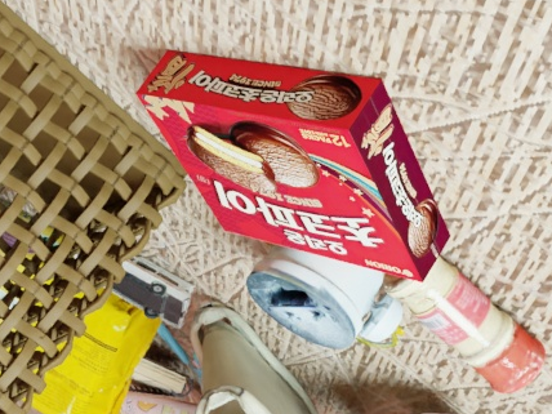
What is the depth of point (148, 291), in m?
1.005
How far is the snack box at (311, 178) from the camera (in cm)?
69.9
